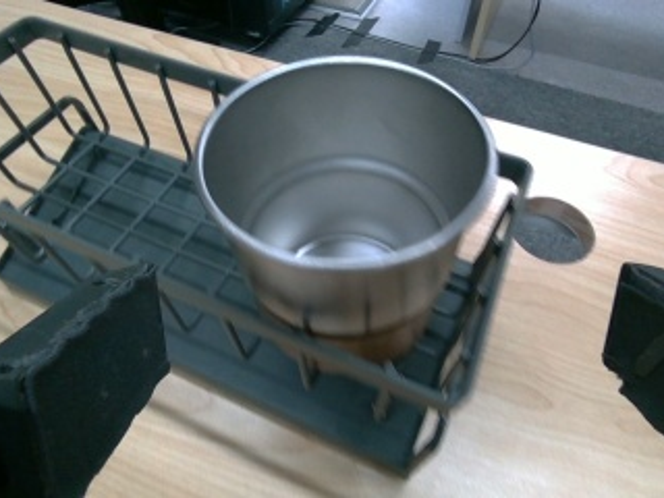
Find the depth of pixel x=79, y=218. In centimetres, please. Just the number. 22
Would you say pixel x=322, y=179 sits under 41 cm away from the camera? Yes.
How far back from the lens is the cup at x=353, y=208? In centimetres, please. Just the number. 18
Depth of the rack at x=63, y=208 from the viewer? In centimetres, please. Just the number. 24
